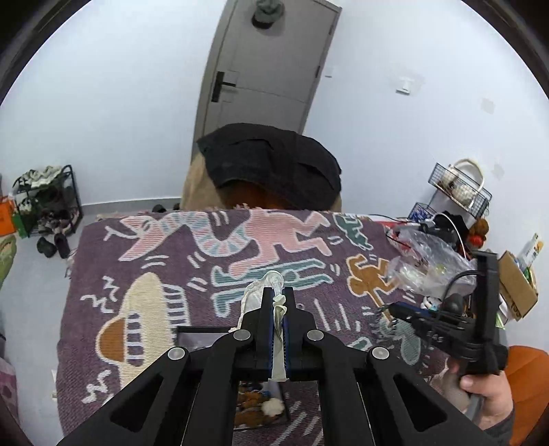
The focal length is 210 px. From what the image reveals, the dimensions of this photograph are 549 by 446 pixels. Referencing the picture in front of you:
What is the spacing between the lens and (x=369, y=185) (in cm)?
111.9

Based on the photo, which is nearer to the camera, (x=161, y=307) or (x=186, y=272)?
(x=161, y=307)

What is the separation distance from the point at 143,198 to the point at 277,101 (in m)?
1.32

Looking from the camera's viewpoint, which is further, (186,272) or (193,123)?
(193,123)

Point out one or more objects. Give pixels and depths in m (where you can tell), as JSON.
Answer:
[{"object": "pale crumpled pouch", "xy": [253, 298]}, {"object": "grey door", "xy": [264, 65], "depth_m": 1.147}]

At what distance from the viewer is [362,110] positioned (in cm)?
106.1

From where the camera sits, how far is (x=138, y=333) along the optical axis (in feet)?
0.71

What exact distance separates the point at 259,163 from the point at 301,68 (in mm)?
1323

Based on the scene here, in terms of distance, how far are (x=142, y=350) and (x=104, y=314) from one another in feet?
0.27

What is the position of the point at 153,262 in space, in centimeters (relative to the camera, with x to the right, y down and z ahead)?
(-20.7, 4.1, 31.4)

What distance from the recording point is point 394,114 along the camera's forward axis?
34.21 inches

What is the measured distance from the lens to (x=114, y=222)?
0.32m

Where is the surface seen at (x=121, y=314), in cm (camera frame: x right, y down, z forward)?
(-21.8, 10.6, 22.6)

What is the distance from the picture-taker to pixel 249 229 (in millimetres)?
428

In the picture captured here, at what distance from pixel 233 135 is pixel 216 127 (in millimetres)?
991

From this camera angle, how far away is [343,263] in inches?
17.20

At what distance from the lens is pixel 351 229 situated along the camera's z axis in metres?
0.54

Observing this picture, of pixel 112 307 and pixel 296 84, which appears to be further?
pixel 296 84
